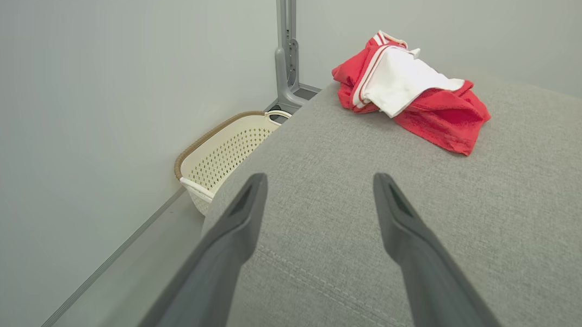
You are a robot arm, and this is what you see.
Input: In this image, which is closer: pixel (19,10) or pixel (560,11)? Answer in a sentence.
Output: It's pixel (19,10).
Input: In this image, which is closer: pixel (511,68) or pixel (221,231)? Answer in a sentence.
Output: It's pixel (221,231).
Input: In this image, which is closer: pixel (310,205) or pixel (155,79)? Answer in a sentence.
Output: It's pixel (310,205).
